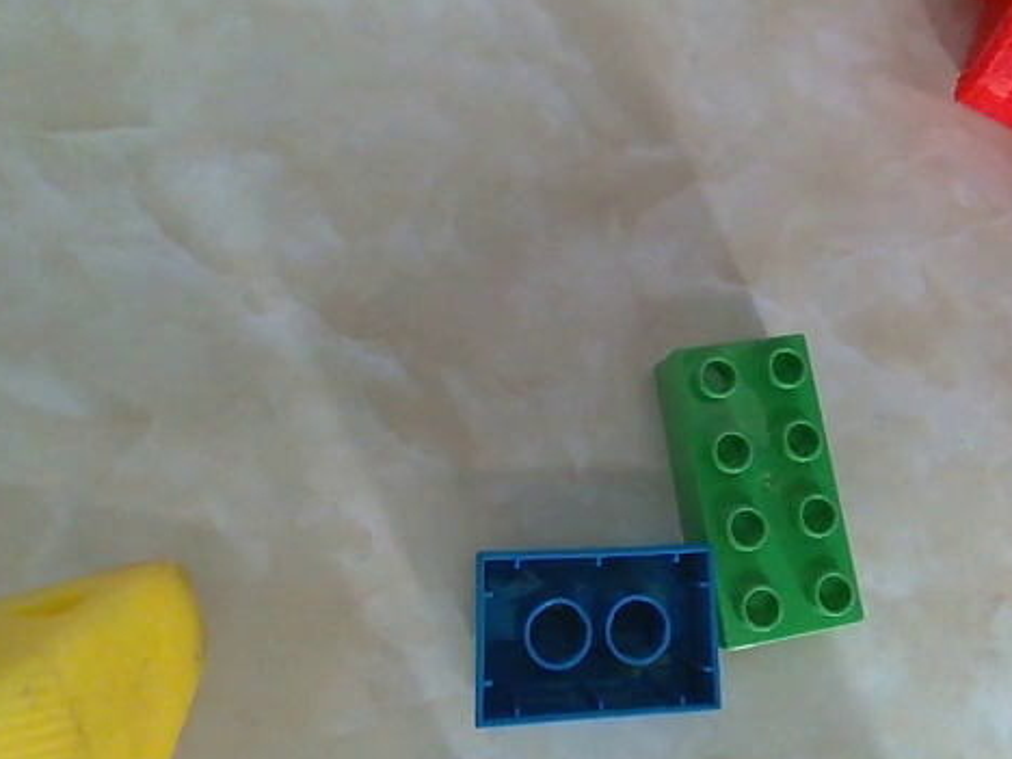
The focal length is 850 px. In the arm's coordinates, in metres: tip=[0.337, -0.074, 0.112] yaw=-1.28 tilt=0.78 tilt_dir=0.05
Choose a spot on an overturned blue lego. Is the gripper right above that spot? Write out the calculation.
Overturned blue lego: at (593, 634)
Where the gripper would land: (531, 590)
Offset right in the picture ≈ 0.013 m
Offset up in the picture ≈ -0.009 m
Picture right, in the arm's axes = (cos(yaw), sin(yaw)) = (cos(-1.28), sin(-1.28)) = (0.287, -0.958)
Picture up, in the arm's axes = (-sin(yaw), cos(yaw)) = (0.958, 0.287)
Move = offset right * picture right + offset up * picture up = 0.013 * (0.287, -0.958) + (-0.009) * (0.958, 0.287) = (-0.005, -0.015) m
New position = tip + move = (0.337, -0.074) + (-0.005, -0.015) = (0.332, -0.089) m
Distance to move = sqrt((-0.005)^2 + (-0.015)^2) = 0.016 m
Lined up (within 0.02 m)? 0.016 < 0.02, so yes
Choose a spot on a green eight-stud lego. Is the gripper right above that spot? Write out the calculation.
Green eight-stud lego: at (762, 491)
Where the gripper would land: (531, 590)
Offset right in the picture ≈ 0.049 m
Offset up in the picture ≈ 0.020 m
Picture right, in the arm's axes = (cos(yaw), sin(yaw)) = (cos(-1.28), sin(-1.28)) = (0.287, -0.958)
Picture up, in the arm's axes = (-sin(yaw), cos(yaw)) = (0.958, 0.287)
Move = offset right * picture right + offset up * picture up = 0.049 * (0.287, -0.958) + 0.020 * (0.958, 0.287) = (0.033, -0.041) m
New position = tip + move = (0.337, -0.074) + (0.033, -0.041) = (0.370, -0.115) m
Distance to move = sqrt(0.033^2 + (-0.041)^2) = 0.053 m
Lined up (within 0.02 m)? 0.053 >= 0.02, so no
